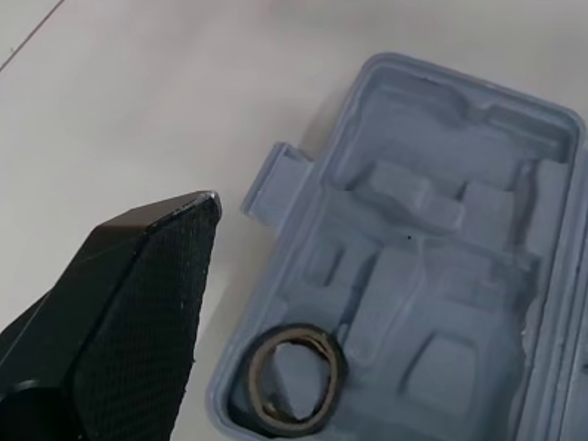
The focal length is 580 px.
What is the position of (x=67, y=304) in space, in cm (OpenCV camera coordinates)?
(-2.5, 0.9, 6.8)

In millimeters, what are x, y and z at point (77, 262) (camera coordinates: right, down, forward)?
(-26, 5, 74)

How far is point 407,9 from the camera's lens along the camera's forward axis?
0.34m

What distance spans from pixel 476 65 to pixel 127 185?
0.660 ft

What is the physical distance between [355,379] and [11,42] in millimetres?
286

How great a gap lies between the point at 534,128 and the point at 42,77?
27.8 centimetres

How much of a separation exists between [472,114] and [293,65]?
0.11 meters

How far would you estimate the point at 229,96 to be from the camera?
0.32 meters

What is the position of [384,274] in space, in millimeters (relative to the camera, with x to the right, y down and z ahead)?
(41, 24, 260)

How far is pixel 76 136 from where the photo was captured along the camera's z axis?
32.4cm

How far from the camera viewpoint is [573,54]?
1.040ft

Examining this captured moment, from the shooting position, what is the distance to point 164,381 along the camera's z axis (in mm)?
81

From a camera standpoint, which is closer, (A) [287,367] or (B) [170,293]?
(B) [170,293]

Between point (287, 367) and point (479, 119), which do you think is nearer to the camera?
point (287, 367)

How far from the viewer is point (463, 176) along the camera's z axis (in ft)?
0.93

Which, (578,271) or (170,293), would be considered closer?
(170,293)

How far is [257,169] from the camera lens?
11.82 inches

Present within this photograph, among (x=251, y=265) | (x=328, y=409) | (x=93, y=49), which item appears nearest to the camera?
(x=328, y=409)

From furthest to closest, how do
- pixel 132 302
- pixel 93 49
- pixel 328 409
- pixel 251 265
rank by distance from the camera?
pixel 93 49 > pixel 251 265 > pixel 328 409 > pixel 132 302

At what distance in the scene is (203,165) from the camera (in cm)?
30.6

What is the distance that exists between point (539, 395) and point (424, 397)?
0.150 ft

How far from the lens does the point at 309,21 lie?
344 millimetres

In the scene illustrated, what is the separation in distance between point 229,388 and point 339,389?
1.72 inches
